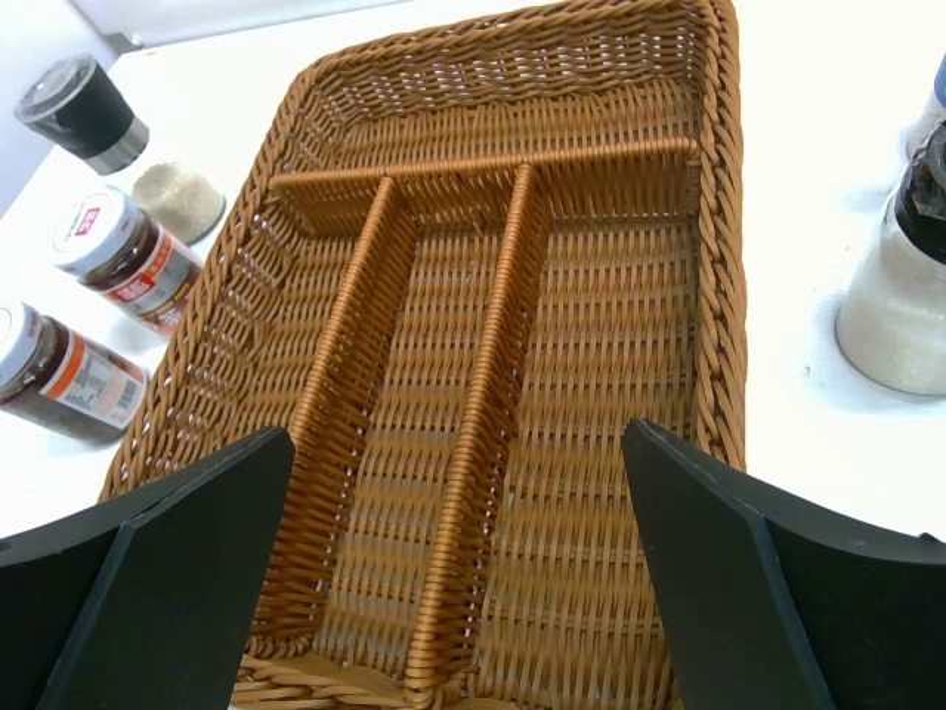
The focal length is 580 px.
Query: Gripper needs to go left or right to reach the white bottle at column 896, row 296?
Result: Right
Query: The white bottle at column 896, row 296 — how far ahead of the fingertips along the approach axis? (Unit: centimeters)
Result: 7.4 centimeters
